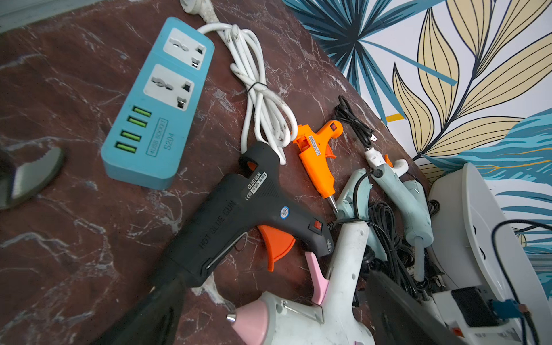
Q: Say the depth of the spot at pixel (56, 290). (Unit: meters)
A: The depth of the spot at pixel (56, 290) is 0.123 m.
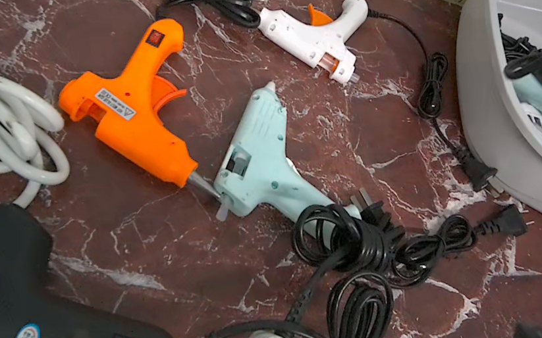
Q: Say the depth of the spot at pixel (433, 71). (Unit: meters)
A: The depth of the spot at pixel (433, 71) is 0.469 m.
